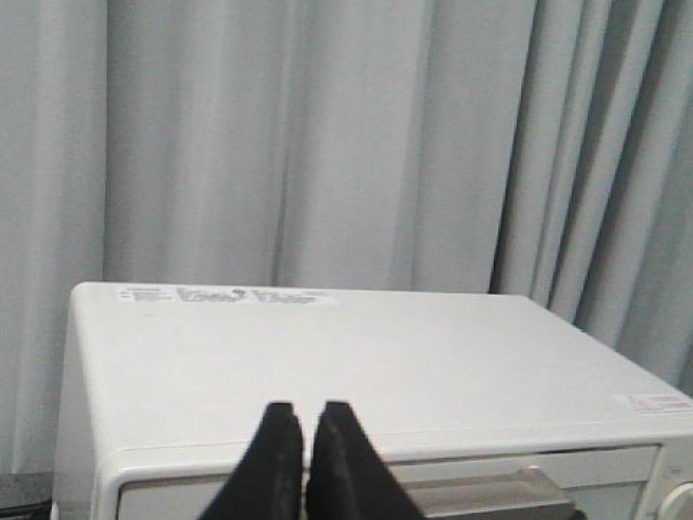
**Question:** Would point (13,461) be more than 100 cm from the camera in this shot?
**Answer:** no

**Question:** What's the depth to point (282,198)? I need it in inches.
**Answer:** approx. 25.3 in

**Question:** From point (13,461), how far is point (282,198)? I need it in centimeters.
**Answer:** approx. 31.7 cm

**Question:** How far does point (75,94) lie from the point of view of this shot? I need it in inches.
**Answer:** approx. 19.7 in

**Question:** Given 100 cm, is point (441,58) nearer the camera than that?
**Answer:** yes

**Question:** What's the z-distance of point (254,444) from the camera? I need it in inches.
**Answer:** approx. 3.7 in

